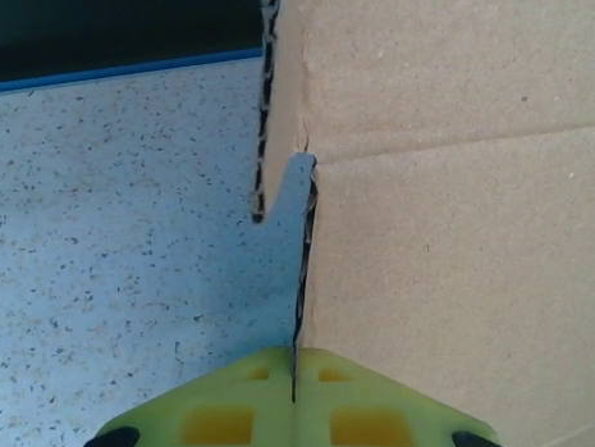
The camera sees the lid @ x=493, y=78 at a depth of 15 centimetres.
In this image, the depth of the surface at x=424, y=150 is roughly 15 centimetres.
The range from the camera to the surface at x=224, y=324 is 28 centimetres.
